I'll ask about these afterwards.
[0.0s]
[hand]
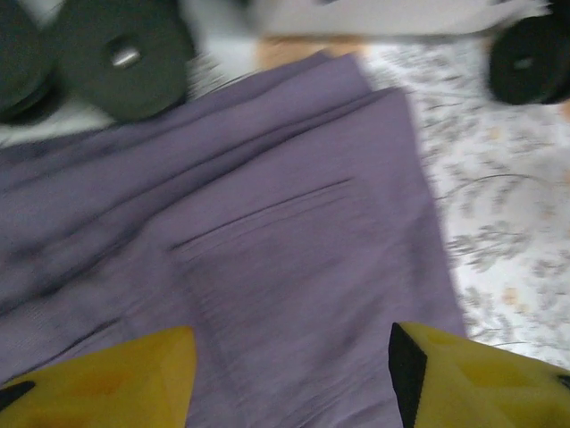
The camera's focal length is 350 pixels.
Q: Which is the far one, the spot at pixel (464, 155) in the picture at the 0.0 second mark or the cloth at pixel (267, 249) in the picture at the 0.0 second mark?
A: The spot at pixel (464, 155) in the picture at the 0.0 second mark.
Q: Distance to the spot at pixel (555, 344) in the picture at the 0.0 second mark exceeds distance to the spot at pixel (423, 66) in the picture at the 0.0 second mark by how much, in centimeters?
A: 5.6 cm.
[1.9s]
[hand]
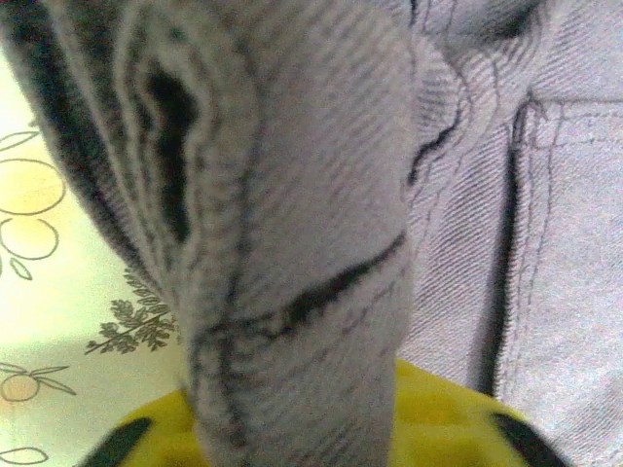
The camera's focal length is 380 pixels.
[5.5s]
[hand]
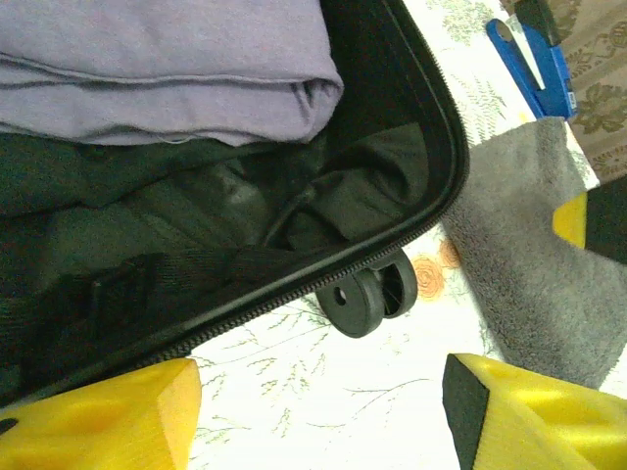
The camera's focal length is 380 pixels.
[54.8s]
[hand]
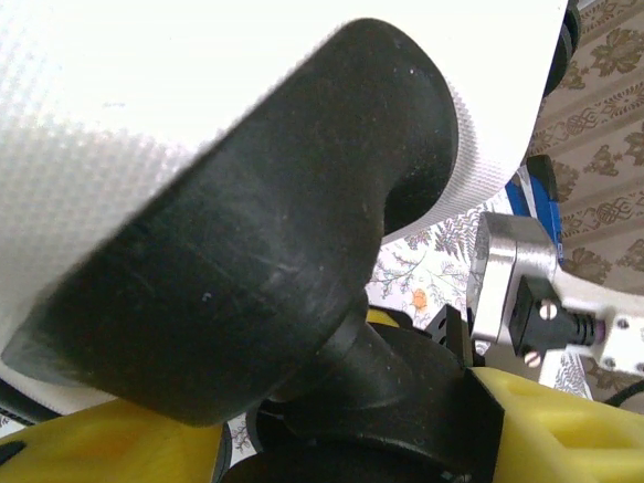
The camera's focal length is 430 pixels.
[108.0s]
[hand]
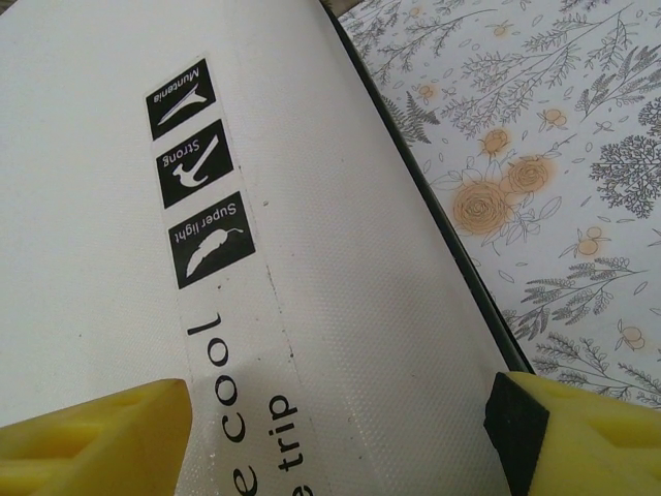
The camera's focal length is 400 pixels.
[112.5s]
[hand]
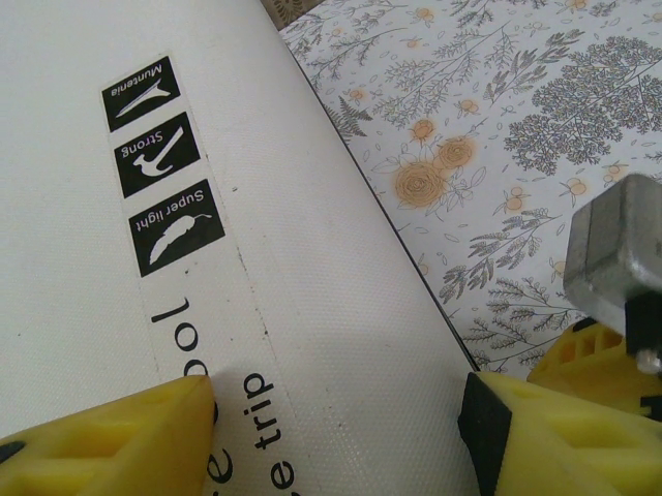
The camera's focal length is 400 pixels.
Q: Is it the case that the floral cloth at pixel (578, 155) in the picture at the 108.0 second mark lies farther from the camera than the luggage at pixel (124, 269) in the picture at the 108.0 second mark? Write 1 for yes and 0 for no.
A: 1
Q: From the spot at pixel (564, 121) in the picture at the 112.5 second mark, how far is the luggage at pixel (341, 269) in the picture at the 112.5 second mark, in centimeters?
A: 29.9 cm.
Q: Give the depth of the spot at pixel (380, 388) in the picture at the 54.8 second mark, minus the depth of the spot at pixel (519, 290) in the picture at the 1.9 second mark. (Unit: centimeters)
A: -3.2 cm.
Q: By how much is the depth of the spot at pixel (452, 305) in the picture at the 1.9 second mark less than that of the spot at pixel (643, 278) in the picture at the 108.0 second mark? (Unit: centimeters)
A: 14.7 cm.
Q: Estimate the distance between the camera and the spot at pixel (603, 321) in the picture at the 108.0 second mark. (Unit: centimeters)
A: 25.4 cm.
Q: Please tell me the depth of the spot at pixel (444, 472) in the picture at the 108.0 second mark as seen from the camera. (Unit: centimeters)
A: 9.2 cm.
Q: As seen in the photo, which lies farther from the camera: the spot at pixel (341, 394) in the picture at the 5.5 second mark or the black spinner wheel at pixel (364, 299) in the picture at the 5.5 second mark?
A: The spot at pixel (341, 394) in the picture at the 5.5 second mark.
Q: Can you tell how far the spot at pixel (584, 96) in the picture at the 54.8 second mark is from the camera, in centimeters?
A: 61.4 cm.
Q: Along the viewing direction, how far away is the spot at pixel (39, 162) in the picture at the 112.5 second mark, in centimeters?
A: 16.6 cm.
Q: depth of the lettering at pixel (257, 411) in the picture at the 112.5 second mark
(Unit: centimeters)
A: 11.2 cm.
